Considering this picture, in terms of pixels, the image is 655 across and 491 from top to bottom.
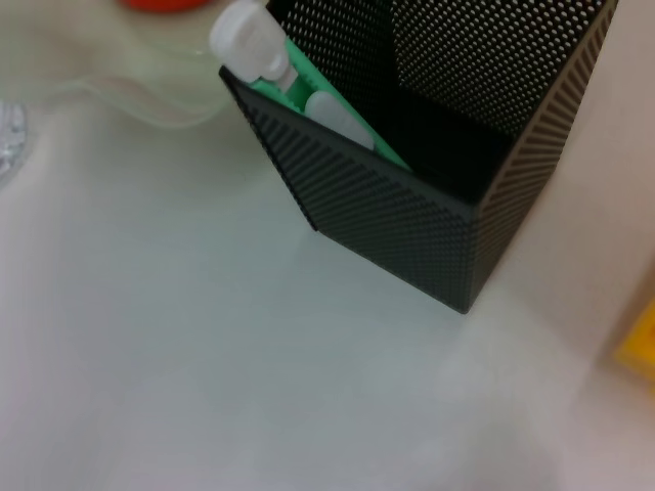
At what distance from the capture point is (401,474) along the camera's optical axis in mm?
217

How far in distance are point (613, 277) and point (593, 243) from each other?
14 mm

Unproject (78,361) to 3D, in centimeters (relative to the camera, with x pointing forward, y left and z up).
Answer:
(25.5, 10.5, -4.7)

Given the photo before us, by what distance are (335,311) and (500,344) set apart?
0.206ft

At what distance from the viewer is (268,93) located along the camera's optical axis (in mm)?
152

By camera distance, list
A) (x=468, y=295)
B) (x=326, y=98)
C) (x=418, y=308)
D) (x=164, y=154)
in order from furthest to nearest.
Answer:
(x=164, y=154) > (x=418, y=308) > (x=468, y=295) > (x=326, y=98)

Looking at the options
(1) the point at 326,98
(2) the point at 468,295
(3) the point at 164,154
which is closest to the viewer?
(1) the point at 326,98

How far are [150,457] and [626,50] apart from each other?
0.248 meters

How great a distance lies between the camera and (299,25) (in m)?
0.174

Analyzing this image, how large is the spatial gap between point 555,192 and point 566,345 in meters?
0.059

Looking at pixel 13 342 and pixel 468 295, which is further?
pixel 13 342

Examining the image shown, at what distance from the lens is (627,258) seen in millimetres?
228

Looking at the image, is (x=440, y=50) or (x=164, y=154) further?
(x=164, y=154)

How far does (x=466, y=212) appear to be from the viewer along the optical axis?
0.456ft

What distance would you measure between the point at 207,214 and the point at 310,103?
0.122 metres

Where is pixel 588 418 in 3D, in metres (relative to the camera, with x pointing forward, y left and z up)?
(0.212, -0.086, -0.058)

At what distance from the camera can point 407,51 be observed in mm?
231

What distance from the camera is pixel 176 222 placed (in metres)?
0.269

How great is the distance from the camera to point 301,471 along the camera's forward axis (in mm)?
223

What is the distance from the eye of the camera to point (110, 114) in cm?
29.7

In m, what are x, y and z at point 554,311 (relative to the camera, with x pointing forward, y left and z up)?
(0.226, -0.080, -0.023)

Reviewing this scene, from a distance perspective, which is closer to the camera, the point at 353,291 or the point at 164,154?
the point at 353,291
